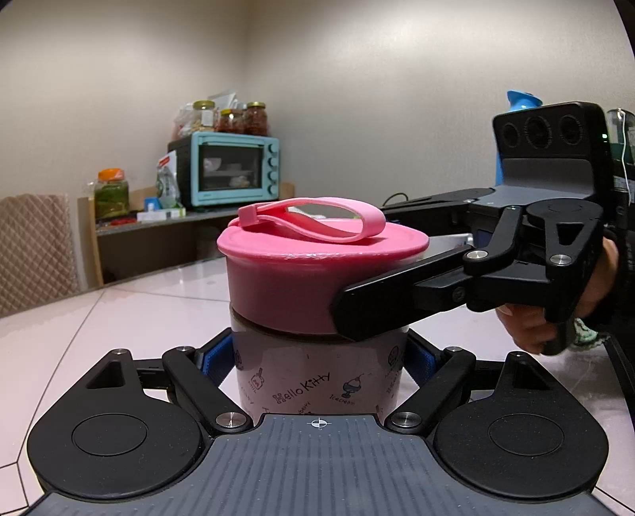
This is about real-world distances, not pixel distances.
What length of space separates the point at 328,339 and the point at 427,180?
1.009 m

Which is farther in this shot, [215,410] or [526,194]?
[526,194]

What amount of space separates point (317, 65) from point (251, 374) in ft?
4.460

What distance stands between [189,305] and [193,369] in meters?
0.333

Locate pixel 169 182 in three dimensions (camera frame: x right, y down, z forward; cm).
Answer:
(-58.1, -30.9, 102.4)

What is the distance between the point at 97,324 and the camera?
304 mm

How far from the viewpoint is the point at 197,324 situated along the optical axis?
1.090 feet

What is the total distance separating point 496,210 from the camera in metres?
0.132

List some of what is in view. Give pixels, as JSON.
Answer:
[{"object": "pink desk", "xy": [60, 341]}]

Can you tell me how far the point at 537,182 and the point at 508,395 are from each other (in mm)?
138

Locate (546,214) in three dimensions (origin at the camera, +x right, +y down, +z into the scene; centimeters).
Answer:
(9.9, -2.1, 10.2)

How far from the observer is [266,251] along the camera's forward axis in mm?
91

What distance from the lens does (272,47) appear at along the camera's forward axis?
122.7 cm

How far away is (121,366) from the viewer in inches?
3.01

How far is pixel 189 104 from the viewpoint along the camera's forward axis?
1.020 meters

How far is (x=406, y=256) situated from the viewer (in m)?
0.102

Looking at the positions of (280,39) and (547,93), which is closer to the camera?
(547,93)

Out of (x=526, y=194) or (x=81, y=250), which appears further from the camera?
(x=81, y=250)
